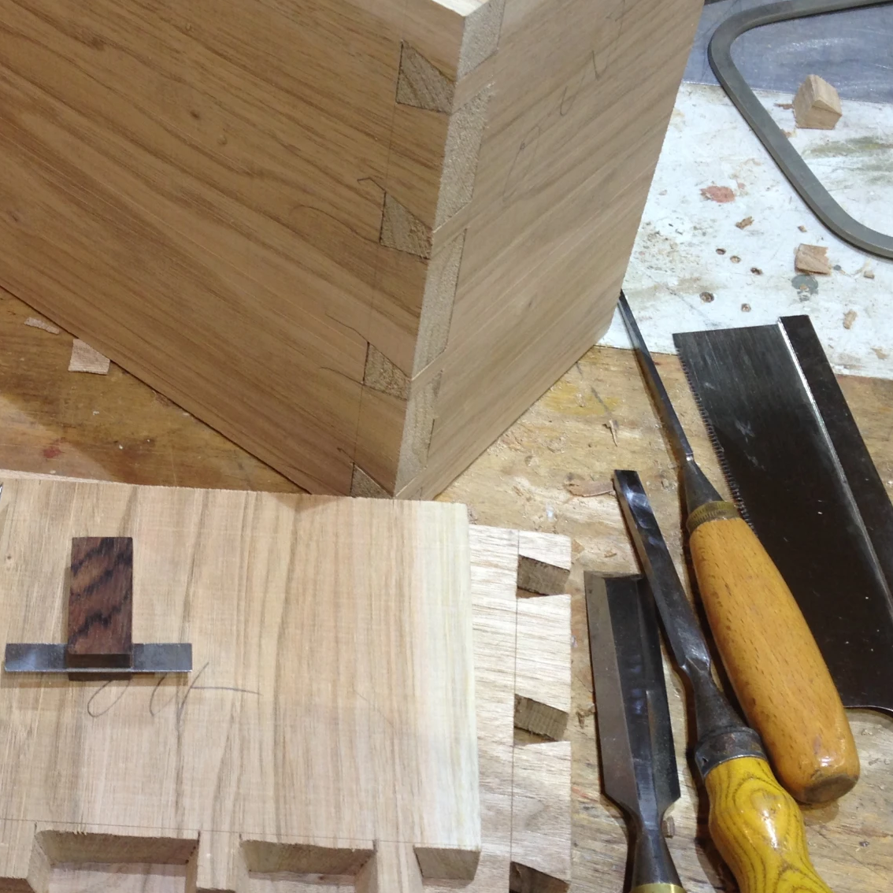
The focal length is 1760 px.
[request] How far into the scene is the chisel at x=758, y=625, counting from the camera in centimeters?
[reply] I'd estimate 69.2 centimeters.
[request] How far into the scene is the spot at pixel x=373, y=334, counting from the camera in centimeters?
[reply] I'd estimate 66.5 centimeters.
[request] How far into the scene is the spot at pixel x=364, y=754, counting from the camera in centimeters?
[reply] I'd estimate 62.4 centimeters.
[request] How far into the scene is the spot at pixel x=836, y=110, counting from the camera in centimeters?
[reply] I'd estimate 90.0 centimeters.
[request] How far into the scene is the spot at pixel x=592, y=851, counting from the camera in centimeters?
[reply] I'd estimate 68.0 centimeters.
